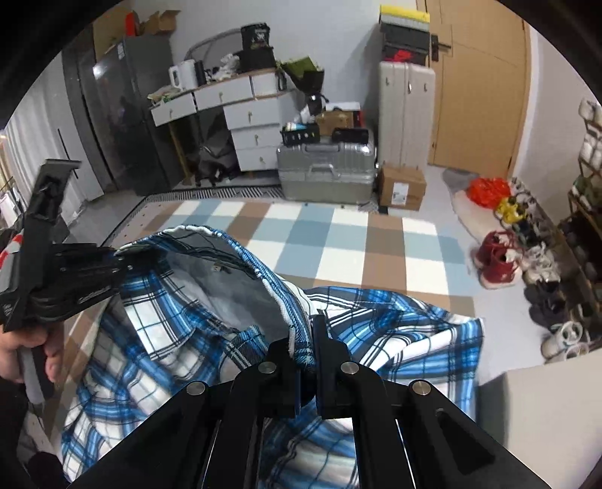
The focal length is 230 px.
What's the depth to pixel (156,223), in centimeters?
Around 45 centimeters

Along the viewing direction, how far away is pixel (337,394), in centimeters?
Around 7 centimeters

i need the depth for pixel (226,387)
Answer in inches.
Around 3 inches

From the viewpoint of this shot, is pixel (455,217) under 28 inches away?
Nope

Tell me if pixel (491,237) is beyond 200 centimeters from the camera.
Nope

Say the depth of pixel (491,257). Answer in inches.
Around 27 inches

